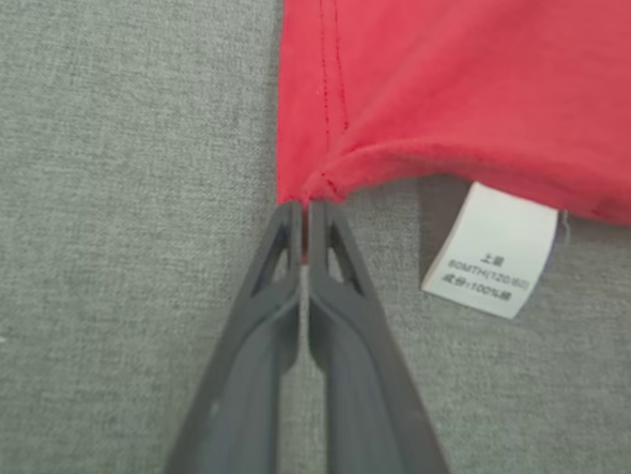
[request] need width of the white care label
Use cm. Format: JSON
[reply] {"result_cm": 2.4}
